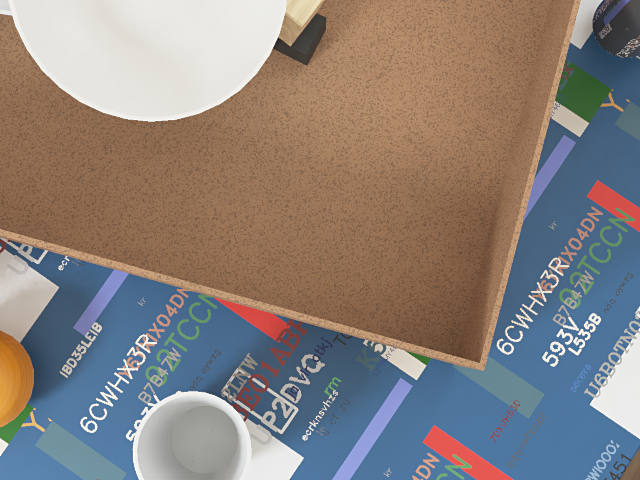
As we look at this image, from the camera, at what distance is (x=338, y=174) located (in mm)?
802

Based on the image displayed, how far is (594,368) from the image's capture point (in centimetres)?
79.1

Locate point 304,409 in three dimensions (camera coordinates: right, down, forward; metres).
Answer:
(-0.012, 0.131, 0.788)

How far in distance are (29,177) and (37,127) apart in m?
0.040

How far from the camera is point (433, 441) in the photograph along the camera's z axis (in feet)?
2.578

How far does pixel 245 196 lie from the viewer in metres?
0.800

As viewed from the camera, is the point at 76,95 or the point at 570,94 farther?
the point at 570,94

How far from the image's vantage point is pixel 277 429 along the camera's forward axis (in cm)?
78.6

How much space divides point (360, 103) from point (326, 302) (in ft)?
0.524

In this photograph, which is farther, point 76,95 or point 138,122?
point 138,122

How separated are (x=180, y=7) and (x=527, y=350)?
1.212 feet

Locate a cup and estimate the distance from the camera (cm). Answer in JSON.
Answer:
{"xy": [192, 440], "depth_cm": 78.1}

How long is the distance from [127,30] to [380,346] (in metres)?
0.304

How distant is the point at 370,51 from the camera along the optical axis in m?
0.812

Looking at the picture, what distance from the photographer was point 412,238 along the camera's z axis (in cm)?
79.8

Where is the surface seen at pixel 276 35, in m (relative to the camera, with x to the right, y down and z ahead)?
(-0.030, -0.143, 0.711)

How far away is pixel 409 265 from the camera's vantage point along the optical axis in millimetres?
795
